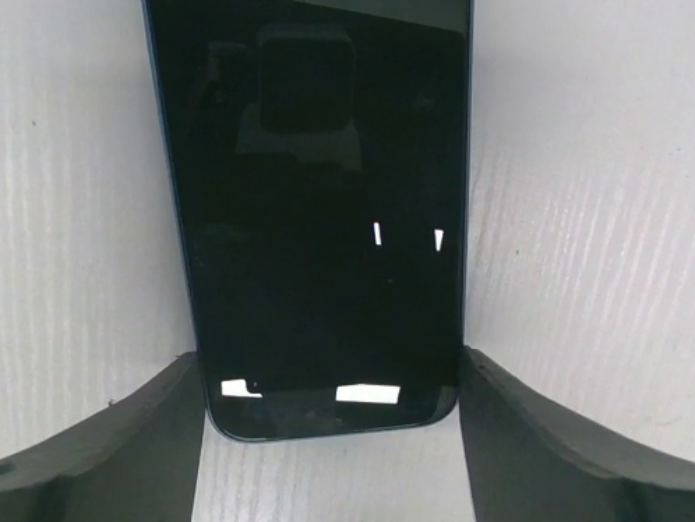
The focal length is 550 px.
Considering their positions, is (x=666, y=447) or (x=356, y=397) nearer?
(x=356, y=397)

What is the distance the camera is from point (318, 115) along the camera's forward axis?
12.5 cm

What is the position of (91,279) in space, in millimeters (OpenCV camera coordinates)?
(-68, 5, 142)

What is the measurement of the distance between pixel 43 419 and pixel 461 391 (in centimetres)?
12.0

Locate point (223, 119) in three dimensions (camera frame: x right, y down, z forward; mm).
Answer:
(-28, -32, 123)

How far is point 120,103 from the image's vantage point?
0.129 m

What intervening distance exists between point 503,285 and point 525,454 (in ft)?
0.226

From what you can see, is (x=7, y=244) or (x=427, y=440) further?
(x=427, y=440)

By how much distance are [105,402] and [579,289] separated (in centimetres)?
13.9

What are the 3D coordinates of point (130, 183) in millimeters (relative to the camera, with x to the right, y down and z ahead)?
(-54, -19, 135)

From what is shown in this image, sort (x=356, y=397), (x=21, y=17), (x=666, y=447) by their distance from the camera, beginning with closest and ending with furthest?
1. (x=21, y=17)
2. (x=356, y=397)
3. (x=666, y=447)

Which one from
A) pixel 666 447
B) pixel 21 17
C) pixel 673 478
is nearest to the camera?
pixel 673 478

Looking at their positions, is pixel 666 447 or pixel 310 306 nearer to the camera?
pixel 310 306

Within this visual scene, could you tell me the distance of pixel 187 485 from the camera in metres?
0.115

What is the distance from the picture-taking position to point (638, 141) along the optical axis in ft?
0.462

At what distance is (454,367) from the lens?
15.0 cm

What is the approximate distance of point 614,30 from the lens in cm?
13.2

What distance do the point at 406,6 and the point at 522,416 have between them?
0.088 meters

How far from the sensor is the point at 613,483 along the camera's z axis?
0.060m

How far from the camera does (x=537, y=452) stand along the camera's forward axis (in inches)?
3.25

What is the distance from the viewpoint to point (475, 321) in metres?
0.154

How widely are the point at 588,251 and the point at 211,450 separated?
123 millimetres

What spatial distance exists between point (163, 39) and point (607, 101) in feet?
0.346
